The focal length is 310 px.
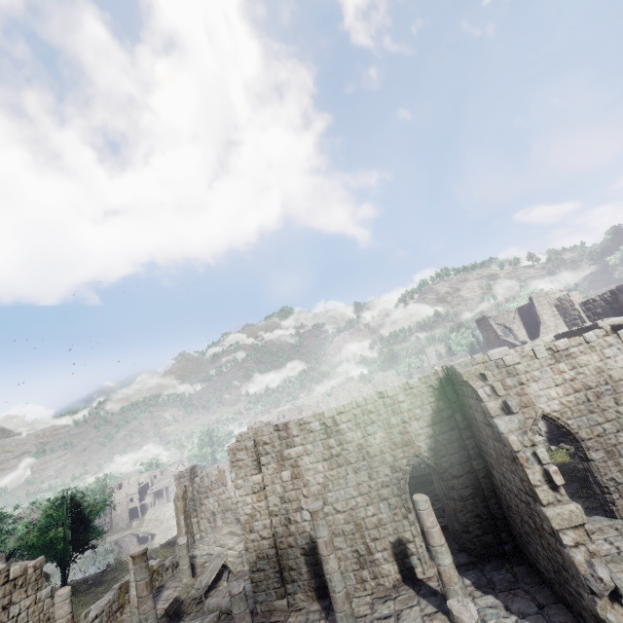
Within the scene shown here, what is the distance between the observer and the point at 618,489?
1142cm

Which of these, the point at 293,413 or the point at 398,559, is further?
the point at 293,413

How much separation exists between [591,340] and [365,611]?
44.1 ft

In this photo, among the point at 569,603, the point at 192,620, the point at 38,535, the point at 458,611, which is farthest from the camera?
the point at 38,535

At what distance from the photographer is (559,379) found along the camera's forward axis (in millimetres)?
12570

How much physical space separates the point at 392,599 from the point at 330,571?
3.31 metres

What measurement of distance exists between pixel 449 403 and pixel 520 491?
4465 millimetres

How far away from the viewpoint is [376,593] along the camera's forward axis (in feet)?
38.9

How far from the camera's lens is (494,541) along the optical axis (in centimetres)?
1172

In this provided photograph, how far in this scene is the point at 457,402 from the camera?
12875mm

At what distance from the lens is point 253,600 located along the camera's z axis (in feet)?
45.0

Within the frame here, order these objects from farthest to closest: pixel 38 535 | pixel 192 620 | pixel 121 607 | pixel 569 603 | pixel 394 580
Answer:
pixel 38 535 > pixel 121 607 > pixel 192 620 > pixel 394 580 > pixel 569 603

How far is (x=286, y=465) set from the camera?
547 inches

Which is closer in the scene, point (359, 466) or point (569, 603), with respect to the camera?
point (569, 603)

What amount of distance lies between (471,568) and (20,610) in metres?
17.7

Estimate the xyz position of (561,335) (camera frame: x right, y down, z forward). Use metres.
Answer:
(16.36, 1.56, 20.41)

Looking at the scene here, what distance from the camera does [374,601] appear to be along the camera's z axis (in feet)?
37.5

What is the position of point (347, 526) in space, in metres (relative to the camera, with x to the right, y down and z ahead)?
(1.47, 8.88, 12.88)

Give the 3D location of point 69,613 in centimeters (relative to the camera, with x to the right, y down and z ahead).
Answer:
(-903, 1128, 1162)

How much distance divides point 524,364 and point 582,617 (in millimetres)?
7822

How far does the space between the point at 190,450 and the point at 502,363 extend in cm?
7228

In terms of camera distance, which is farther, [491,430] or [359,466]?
[359,466]

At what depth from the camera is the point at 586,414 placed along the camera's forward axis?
12.1 m
